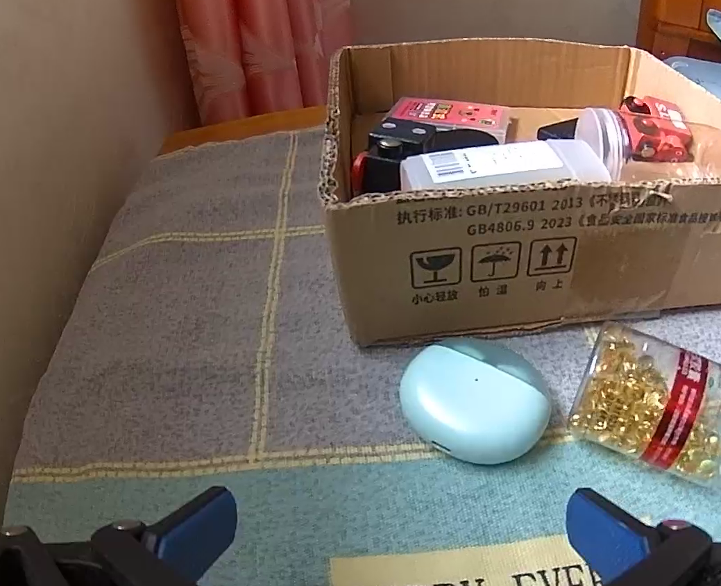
1. Not the pixel distance, the real one: how far is the cardboard box at (581, 251) from the white bottle at (496, 164)? Roughly is fine.
Estimated: 5 centimetres.
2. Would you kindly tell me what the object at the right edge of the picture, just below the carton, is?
It is a clear container of small golden pieces with a red label, lying on its side.
3. 170 centimetres: is the spot at (547, 28) farther than that from the camera? Reply YES or NO.
NO
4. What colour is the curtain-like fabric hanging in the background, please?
Pinkish red.
5. Is the spot at (545, 126) nearer the camera than the cardboard box at (581, 251) is? Reply YES or NO.
NO
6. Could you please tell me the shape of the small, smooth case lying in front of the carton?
It has a rounded, oval shape.
